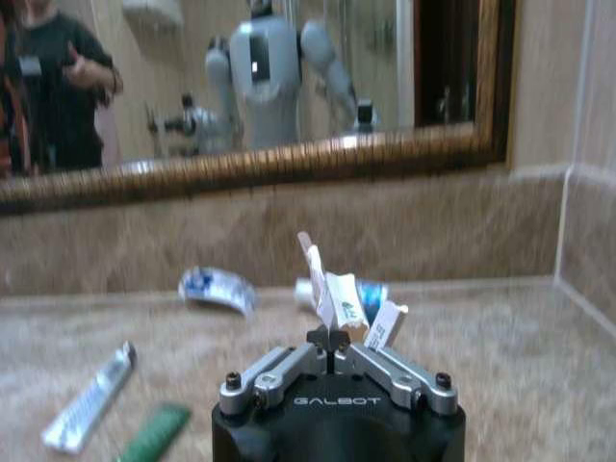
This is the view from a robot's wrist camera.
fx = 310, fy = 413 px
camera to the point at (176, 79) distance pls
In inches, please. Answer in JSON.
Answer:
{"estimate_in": 90.4}
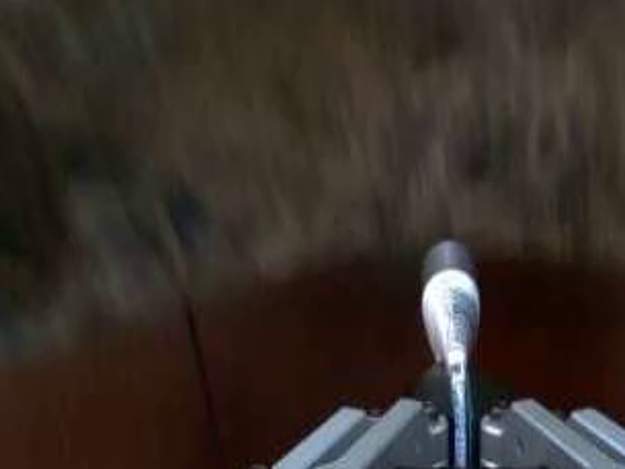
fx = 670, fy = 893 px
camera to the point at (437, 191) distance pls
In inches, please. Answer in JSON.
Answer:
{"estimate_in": 16.5}
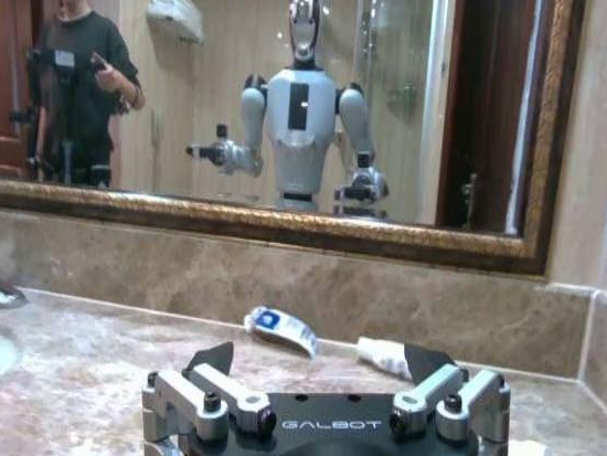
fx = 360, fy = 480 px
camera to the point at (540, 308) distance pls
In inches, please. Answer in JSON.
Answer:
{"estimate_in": 24.1}
